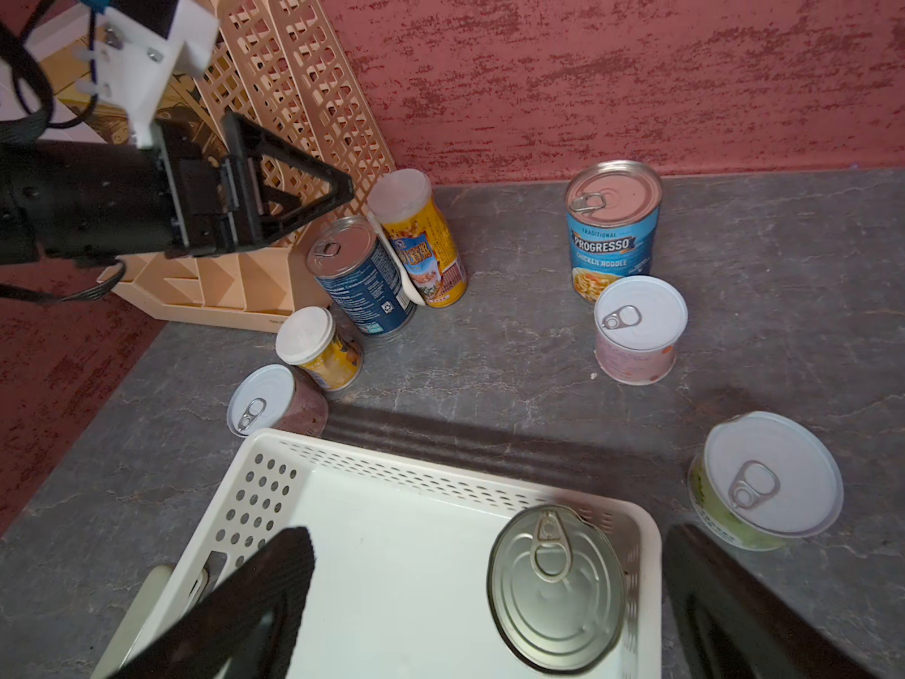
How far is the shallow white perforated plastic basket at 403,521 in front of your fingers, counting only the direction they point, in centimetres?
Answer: 17.6 cm
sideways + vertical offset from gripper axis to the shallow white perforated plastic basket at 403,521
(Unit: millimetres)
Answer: 73 mm to the left, 211 mm down
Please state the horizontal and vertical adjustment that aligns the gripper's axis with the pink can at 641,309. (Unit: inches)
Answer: 5.4 in to the right, 1.8 in down
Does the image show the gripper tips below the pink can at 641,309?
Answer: yes
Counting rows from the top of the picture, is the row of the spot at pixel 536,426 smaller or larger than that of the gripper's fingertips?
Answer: smaller
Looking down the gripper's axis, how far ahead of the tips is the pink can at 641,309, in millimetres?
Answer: 247 mm
